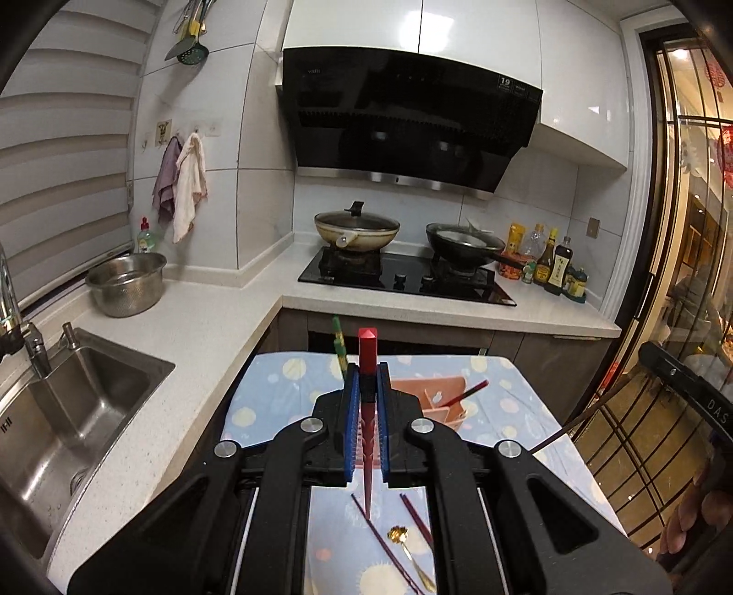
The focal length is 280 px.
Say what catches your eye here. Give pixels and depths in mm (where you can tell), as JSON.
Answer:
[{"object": "steel sink", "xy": [83, 412]}, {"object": "pink utensil holder", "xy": [435, 394], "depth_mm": 422}, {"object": "steel colander bowl", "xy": [126, 284], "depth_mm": 523}, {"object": "blue spotted tablecloth", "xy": [275, 403], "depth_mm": 490}, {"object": "glass door", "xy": [664, 321]}, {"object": "dark red chopstick", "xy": [470, 392]}]

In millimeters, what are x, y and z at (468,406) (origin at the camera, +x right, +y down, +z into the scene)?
(215, 233, 540)

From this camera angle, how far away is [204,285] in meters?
0.779

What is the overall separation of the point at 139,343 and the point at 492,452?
689mm

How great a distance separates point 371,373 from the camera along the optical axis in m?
0.112

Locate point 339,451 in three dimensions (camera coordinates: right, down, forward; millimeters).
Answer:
(-8, 43, 70)

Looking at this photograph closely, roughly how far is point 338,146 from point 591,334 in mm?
1251

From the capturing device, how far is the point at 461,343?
856 mm

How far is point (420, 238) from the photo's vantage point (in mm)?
1306

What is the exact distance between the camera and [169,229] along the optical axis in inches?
28.66

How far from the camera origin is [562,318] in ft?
2.804

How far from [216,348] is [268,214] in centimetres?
60.8

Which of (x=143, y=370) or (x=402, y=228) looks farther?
(x=402, y=228)

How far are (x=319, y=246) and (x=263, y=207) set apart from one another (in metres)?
0.429

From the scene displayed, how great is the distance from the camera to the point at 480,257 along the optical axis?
3.116ft

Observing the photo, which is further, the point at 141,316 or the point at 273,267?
the point at 273,267

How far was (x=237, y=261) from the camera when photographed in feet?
2.528

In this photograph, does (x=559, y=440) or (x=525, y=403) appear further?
(x=525, y=403)
